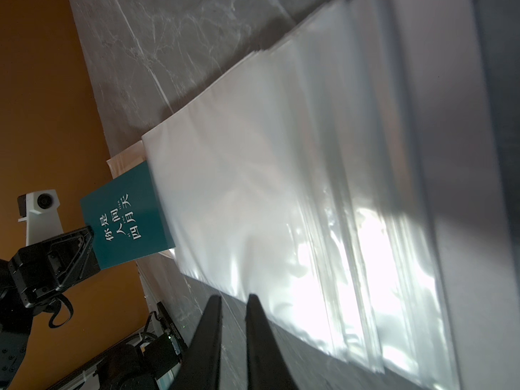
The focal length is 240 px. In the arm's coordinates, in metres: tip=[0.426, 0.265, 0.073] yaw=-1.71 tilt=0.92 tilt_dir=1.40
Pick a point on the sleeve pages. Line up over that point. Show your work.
Sleeve pages: at (268, 191)
Going straight down, the gripper lands at: (310, 252)
Offset right in the picture ≈ -0.029 m
Offset up in the picture ≈ 0.021 m
Picture right, in the arm's axes = (cos(yaw), sin(yaw)) = (cos(-1.71), sin(-1.71)) = (-0.139, -0.990)
Picture up, in the arm's axes = (-sin(yaw), cos(yaw)) = (0.990, -0.139)
Move = offset right * picture right + offset up * picture up = -0.029 * (-0.139, -0.990) + 0.021 * (0.990, -0.139) = (0.025, 0.026) m
Goal = tip + move = (0.426, 0.265) + (0.025, 0.026) = (0.451, 0.291) m
Length of the move = sqrt(0.025^2 + 0.026^2) = 0.036 m
Already lined up (within 0.02 m)? 0.036 >= 0.02, so no
